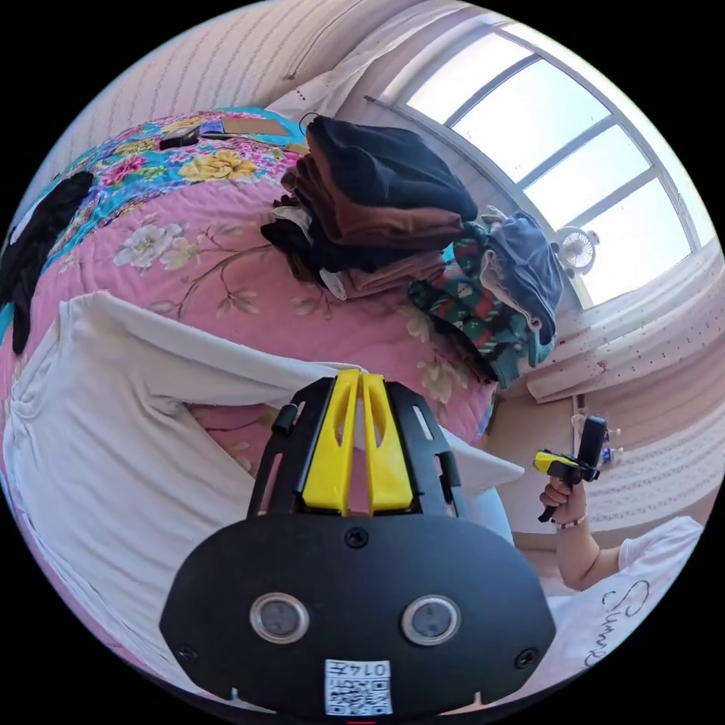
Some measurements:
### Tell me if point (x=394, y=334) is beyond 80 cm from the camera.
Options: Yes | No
No

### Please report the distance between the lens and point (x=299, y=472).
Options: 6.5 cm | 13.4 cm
6.5 cm

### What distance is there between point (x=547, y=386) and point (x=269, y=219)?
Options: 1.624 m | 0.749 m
1.624 m

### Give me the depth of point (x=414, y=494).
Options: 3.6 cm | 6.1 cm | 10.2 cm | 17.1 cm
6.1 cm

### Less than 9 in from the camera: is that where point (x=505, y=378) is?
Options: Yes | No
No

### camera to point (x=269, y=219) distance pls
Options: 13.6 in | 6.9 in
13.6 in

